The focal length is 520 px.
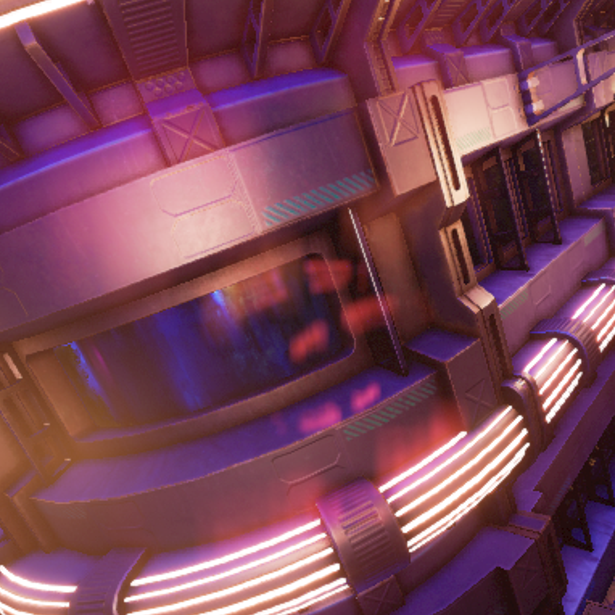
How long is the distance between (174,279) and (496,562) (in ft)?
14.4

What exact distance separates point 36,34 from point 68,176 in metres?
0.95

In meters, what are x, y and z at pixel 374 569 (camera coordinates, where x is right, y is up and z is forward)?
(0.56, -2.18, 3.99)

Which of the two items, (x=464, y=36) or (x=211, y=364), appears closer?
(x=211, y=364)

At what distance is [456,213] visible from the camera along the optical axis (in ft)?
15.7

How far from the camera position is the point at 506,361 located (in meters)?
5.04

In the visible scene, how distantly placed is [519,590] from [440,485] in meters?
2.03

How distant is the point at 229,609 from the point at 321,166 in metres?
3.63

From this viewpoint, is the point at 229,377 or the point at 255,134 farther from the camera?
the point at 229,377

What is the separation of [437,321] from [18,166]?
3.83m

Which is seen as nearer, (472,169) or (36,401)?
(36,401)

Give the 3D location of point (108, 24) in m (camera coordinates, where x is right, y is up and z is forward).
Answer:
(-1.29, 1.82, 3.76)

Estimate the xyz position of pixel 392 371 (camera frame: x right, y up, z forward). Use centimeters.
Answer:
(82, -63, 484)

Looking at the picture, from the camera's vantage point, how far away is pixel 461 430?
4.74 m

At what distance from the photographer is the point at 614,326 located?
6.76 meters

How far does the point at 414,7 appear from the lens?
550cm

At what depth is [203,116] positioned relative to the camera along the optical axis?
419cm

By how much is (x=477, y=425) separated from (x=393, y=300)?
1.46 meters

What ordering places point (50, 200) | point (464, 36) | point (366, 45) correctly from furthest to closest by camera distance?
1. point (464, 36)
2. point (366, 45)
3. point (50, 200)

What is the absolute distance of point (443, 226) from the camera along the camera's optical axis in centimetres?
477

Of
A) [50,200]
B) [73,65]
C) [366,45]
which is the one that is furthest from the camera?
[366,45]

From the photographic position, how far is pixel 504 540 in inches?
213

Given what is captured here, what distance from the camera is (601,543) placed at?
758 centimetres
